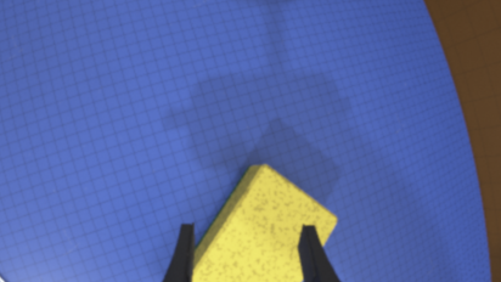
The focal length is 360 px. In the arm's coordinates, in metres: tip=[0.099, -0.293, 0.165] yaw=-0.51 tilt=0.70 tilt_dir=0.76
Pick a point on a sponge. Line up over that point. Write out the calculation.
Sponge: at (253, 254)
Where the gripper would land, going straight down: (186, 205)
Offset right in the picture ≈ 0.040 m
Offset up in the picture ≈ -0.030 m
Picture right, in the arm's axes = (cos(yaw), sin(yaw)) = (cos(-0.51), sin(-0.51)) = (0.873, -0.488)
Picture up, in the arm's axes = (-sin(yaw), cos(yaw)) = (0.488, 0.873)
Move = offset right * picture right + offset up * picture up = 0.040 * (0.873, -0.488) + (-0.030) * (0.488, 0.873) = (0.020, -0.046) m
Target = tip + move = (0.099, -0.293) + (0.020, -0.046) = (0.119, -0.339) m
Distance to move = sqrt(0.020^2 + (-0.046)^2) = 0.050 m
Already lined up (within 0.02 m)? 0.050 >= 0.02, so no
